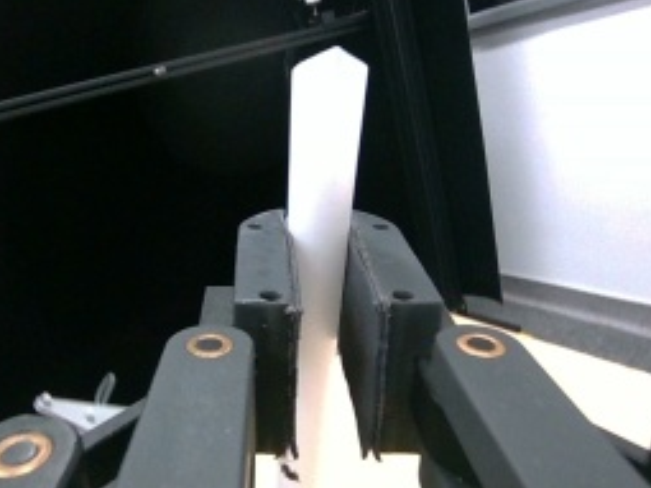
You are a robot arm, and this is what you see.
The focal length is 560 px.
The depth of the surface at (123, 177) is 1.4 metres.
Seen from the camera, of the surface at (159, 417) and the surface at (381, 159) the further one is the surface at (381, 159).
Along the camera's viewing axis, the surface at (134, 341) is 1.4 metres out.
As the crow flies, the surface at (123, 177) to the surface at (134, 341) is 0.4 metres.
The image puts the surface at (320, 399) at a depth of 0.1 metres.
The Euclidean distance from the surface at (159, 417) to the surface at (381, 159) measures 1.7 metres.
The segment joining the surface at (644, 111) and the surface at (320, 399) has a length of 1.6 metres.
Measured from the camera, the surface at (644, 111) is 1.5 metres away.
